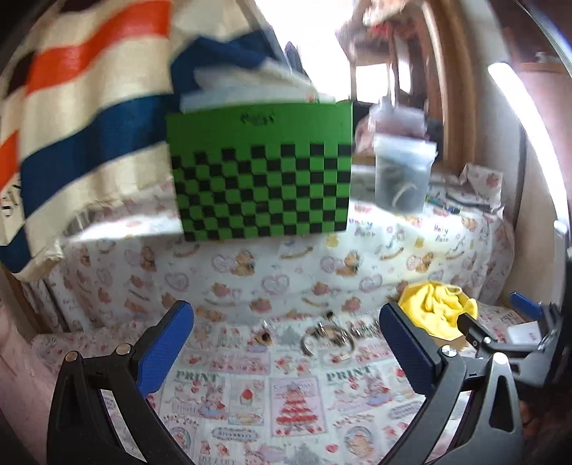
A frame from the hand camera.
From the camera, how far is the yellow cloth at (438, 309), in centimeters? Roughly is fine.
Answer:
The camera is 25 cm from the yellow cloth at (438, 309).
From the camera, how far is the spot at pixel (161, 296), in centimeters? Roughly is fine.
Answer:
The camera is 27 cm from the spot at pixel (161, 296).
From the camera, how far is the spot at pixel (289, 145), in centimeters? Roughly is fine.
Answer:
The camera is 18 cm from the spot at pixel (289, 145).
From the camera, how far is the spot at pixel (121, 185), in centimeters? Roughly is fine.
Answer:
The camera is 19 cm from the spot at pixel (121, 185).
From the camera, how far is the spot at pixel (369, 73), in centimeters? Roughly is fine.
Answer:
The camera is 104 cm from the spot at pixel (369, 73).
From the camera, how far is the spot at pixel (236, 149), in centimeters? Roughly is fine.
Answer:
The camera is 18 cm from the spot at pixel (236, 149).
